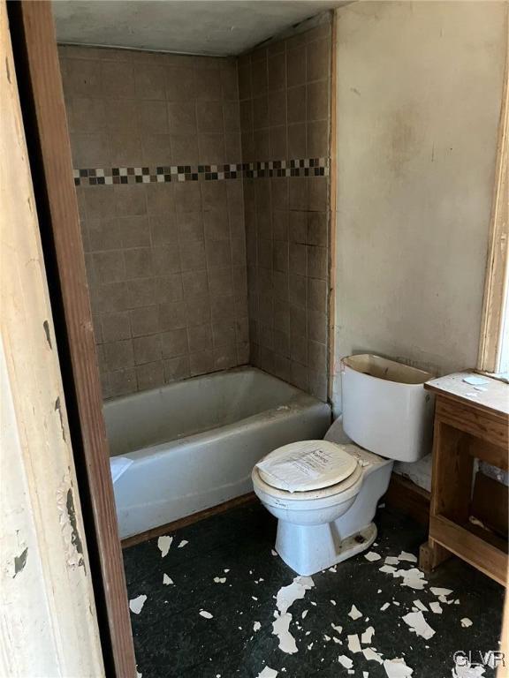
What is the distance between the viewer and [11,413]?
454mm

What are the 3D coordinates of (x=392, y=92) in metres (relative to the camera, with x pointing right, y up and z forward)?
(0.54, 0.97, 2.09)

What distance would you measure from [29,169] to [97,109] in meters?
2.43

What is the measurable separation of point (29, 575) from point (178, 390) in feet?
8.69

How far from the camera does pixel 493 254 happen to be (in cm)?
184

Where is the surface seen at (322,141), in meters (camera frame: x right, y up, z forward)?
(0.31, 0.91, 2.46)

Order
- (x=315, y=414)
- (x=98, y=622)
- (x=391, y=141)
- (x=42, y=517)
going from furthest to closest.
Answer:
1. (x=315, y=414)
2. (x=391, y=141)
3. (x=98, y=622)
4. (x=42, y=517)

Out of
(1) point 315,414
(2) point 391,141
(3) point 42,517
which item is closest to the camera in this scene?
(3) point 42,517

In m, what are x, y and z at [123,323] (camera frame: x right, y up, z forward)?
(-0.72, 0.09, 2.93)

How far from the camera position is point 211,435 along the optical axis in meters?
2.46

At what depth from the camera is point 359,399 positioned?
2.23m

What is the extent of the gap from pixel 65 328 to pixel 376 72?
6.69 ft

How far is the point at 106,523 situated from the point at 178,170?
257 cm

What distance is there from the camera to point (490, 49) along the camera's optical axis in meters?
1.71

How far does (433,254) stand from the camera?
207cm

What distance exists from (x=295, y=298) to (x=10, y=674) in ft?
8.08

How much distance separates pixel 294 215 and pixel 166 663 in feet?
6.64

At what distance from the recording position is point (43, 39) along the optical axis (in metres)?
0.47

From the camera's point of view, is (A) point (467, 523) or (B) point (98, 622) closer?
(B) point (98, 622)

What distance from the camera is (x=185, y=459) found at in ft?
7.84

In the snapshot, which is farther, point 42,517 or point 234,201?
point 234,201

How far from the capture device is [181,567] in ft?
7.09

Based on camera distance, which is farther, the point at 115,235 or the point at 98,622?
the point at 115,235
